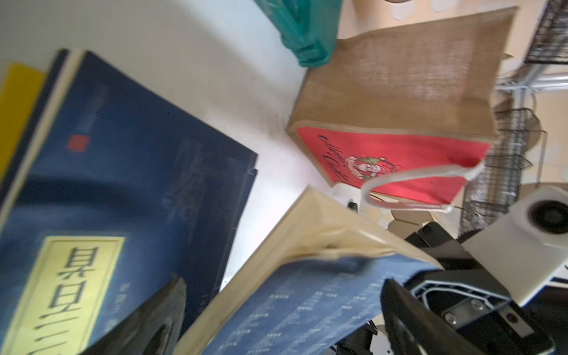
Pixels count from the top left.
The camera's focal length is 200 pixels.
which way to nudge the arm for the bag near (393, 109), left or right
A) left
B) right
B
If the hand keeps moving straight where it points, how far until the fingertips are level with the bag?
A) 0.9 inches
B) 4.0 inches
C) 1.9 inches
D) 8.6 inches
D
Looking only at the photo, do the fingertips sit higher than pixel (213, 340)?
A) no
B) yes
B
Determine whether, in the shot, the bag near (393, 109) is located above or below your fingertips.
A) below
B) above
B
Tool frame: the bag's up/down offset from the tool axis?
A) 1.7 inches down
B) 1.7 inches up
B
